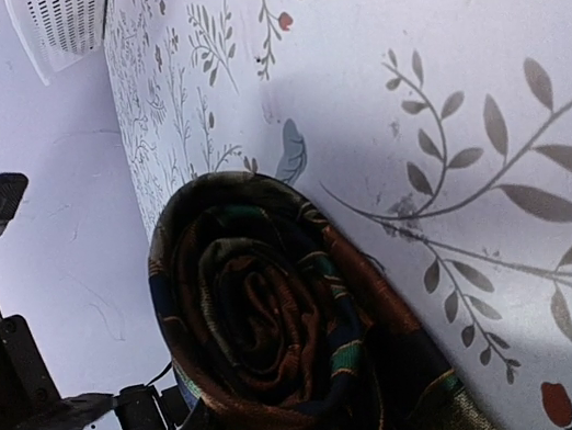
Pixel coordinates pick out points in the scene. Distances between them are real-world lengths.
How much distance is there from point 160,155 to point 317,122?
21.9cm

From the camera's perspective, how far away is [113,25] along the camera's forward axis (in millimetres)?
364

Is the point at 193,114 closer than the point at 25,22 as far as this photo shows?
Yes

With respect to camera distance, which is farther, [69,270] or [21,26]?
[69,270]

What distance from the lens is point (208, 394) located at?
6.5 cm

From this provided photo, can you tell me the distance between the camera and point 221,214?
0.314 ft

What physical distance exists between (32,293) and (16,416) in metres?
0.547

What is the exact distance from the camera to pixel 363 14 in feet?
0.207

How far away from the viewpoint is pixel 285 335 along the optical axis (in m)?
0.083

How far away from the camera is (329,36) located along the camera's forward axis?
74 millimetres

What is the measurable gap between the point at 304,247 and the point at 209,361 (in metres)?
0.037

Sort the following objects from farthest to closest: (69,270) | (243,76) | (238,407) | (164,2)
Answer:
(69,270)
(164,2)
(243,76)
(238,407)

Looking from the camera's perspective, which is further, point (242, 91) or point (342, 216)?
point (242, 91)

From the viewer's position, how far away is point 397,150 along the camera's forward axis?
6.8cm

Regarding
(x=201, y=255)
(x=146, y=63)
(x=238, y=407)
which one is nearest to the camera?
(x=238, y=407)

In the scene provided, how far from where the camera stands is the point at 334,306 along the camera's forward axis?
83mm

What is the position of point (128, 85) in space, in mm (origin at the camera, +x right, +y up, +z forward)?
(-163, 136, 351)

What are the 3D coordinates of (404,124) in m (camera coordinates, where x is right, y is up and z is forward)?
(0.022, 0.016, 0.064)

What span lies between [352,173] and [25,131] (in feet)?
2.144

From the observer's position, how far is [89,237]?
608 millimetres

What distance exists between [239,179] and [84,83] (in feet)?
2.007

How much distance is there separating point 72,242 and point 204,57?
0.586 metres

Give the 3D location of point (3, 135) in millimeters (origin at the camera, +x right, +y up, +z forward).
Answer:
(-484, 137, 507)
